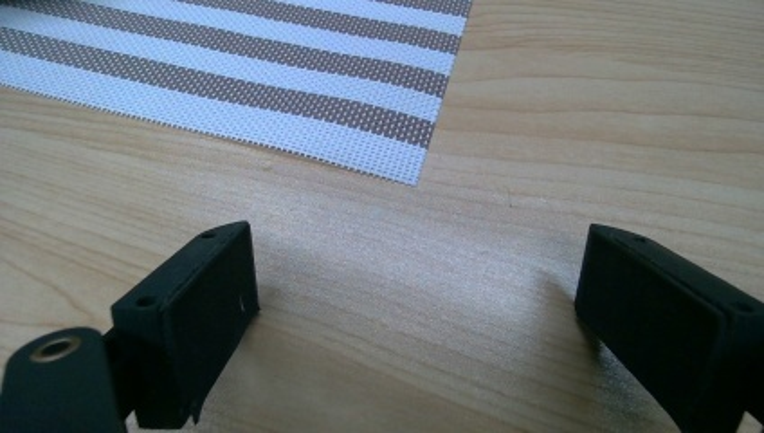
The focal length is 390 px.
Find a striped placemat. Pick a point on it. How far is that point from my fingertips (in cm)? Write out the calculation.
Where the fingertips would meet: at (412, 239), depth: about 11.2 cm
Striped placemat: at (307, 76), depth: about 13.9 cm
Ahead = object depth - fingertip depth = 13.9 - 11.2 = 2.7 cm
Right of the fingertips: about -3.5 cm
Down from the fingertips: about -5.6 cm
Distance = sqrt(ahead^2 + right^2 + down^2) = sqrt(2.7^2 + (-3.5)^2 + (-5.6)^2) = 7.1 cm
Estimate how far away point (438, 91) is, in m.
0.136
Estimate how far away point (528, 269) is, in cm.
10.5
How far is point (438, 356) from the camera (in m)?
0.095
